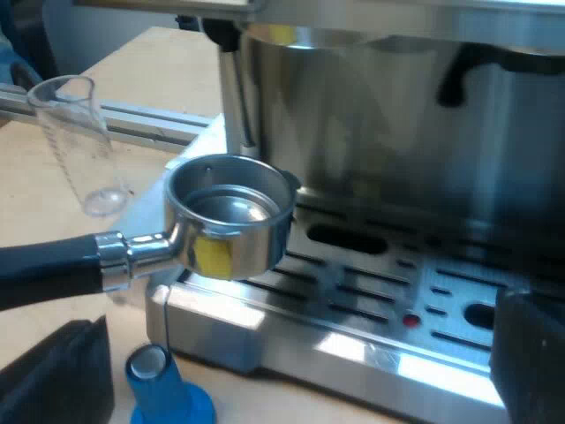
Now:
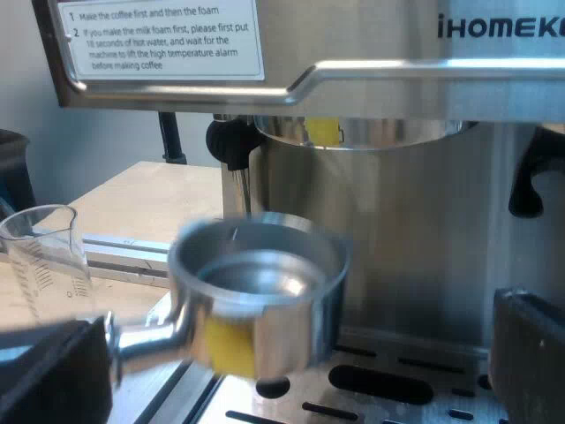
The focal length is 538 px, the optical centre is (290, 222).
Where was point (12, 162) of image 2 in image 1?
[30, 21]
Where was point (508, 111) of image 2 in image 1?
[417, 29]
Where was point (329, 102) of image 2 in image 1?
[284, 13]
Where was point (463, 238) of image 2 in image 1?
[424, 120]
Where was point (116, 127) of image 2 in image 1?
out of view
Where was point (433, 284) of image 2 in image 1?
[397, 159]
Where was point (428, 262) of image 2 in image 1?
[394, 140]
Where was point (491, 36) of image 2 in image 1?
out of view
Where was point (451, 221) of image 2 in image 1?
[414, 104]
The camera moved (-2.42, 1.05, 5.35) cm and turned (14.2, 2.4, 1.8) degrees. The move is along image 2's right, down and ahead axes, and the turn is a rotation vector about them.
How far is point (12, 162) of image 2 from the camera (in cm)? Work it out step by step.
Same point in image 1: (30, 21)
Lens distortion: small
Without the rotation = (30, 21) rotated by (-14.2, -2.4, -1.8) degrees = (13, 168)
Parallax in y = 168 - 162 = 6 px, too small to triangulate
Depth ≈ 92.8 cm
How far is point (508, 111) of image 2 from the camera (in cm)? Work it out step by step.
Same point in image 1: (417, 29)
Lens distortion: small
Without the rotation = (417, 29) rotated by (-14.2, -2.4, -1.8) degrees = (383, 168)
Parallax in x = 383 - 508 = -125 px
Pixels from centre = 383 - 290 = 93 px
Depth = (focal length × move right - pixels from centre × move ahead) / parallax = (538 × (-2.42) - 93 × 5.35) / (-125) = (-1301.96 - 497.55) / (-125) = -1799.51 / (-125) = 14.4 cm
